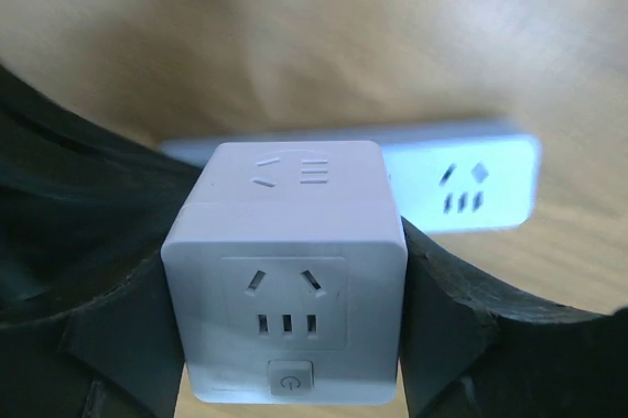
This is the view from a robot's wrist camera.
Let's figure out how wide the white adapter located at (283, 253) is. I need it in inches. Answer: 2.3in
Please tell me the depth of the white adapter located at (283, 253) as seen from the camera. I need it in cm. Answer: 9.9cm
